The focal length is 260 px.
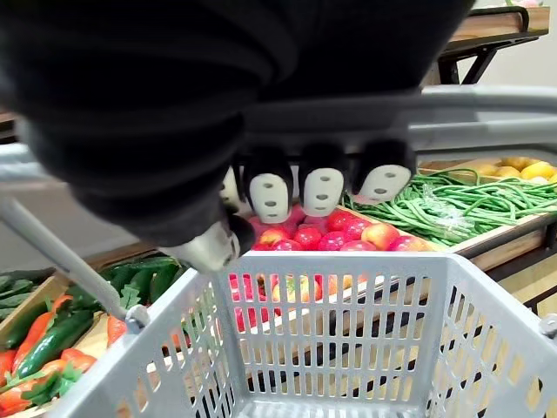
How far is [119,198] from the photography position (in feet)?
0.203

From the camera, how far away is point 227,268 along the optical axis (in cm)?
27.6

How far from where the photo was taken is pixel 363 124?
7.5cm

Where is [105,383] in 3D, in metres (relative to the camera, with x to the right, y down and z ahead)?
(-0.089, 0.089, 0.141)

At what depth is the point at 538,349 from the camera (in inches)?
5.91

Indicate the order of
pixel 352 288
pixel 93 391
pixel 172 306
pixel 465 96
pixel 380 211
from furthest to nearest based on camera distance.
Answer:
pixel 380 211, pixel 352 288, pixel 172 306, pixel 93 391, pixel 465 96

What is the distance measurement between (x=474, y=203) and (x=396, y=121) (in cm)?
70.0

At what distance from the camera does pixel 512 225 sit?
54.1cm

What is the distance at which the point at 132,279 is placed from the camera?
60.3cm

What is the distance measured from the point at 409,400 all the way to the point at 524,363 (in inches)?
7.01

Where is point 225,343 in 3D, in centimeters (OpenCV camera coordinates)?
(-5.0, 13.5, 28.6)

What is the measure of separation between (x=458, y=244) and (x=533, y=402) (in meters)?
0.444

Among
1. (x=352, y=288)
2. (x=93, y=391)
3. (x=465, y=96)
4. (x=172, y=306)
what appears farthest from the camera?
(x=352, y=288)

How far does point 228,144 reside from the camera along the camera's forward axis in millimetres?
61

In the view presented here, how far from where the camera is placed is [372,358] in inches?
12.66

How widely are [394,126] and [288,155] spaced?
32 millimetres

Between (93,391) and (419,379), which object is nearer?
(93,391)

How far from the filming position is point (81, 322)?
1.699 ft

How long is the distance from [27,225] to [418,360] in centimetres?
35.1

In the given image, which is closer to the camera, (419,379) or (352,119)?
(352,119)

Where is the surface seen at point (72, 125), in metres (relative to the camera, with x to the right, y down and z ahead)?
(-0.036, -0.017, 0.047)

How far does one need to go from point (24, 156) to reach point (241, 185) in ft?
0.217

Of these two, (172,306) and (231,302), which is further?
(231,302)
